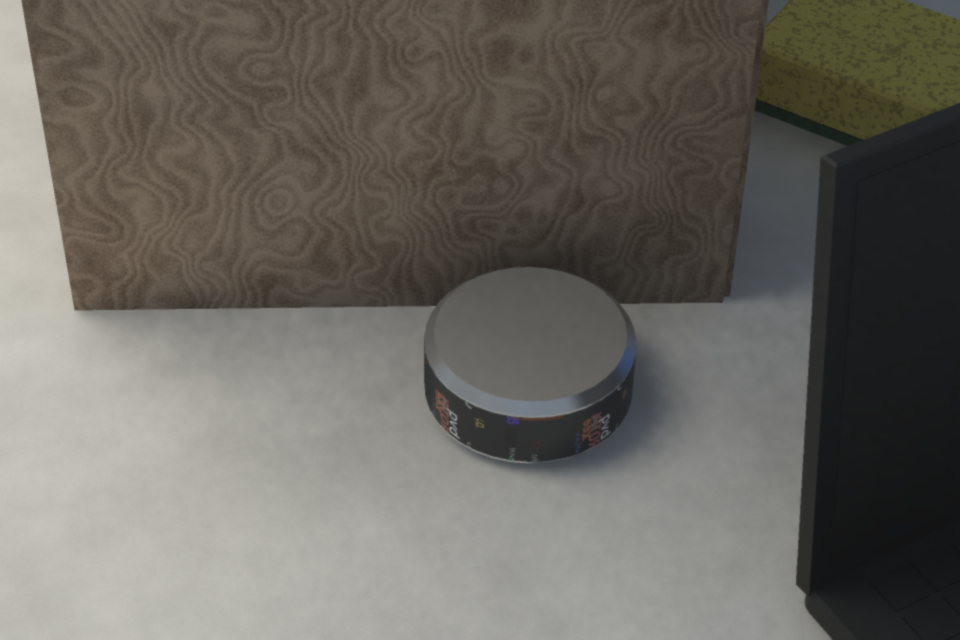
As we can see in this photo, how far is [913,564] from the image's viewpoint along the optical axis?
2.506 feet

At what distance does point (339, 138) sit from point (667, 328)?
6.49 inches

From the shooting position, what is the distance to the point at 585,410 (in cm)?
79.7

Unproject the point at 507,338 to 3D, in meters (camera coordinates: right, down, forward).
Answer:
(0.011, 0.007, 0.817)

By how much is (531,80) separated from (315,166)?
0.095 meters

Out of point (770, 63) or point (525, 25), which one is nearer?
point (525, 25)

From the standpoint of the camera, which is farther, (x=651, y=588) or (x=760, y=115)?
(x=760, y=115)

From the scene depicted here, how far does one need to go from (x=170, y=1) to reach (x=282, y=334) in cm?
16.3

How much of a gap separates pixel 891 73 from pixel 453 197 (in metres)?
0.233

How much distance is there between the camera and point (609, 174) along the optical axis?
2.733 feet

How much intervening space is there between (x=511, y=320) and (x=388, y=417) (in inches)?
2.52

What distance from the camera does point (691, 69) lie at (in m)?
0.798

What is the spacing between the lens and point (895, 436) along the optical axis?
0.731 metres

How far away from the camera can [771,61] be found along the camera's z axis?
0.957m

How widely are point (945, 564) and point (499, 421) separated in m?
0.176

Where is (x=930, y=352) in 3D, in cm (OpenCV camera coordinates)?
(15.7, 1.1, 71.6)

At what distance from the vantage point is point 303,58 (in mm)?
789

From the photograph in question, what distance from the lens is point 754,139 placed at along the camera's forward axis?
0.966 meters

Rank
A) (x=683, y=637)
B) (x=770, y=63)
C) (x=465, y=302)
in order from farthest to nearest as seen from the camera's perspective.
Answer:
(x=770, y=63)
(x=465, y=302)
(x=683, y=637)

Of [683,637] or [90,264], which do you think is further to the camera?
[90,264]

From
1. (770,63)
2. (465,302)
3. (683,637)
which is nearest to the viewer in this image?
(683,637)

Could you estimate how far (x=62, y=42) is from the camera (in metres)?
0.780

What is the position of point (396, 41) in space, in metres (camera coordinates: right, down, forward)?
(-0.032, -0.106, 0.784)
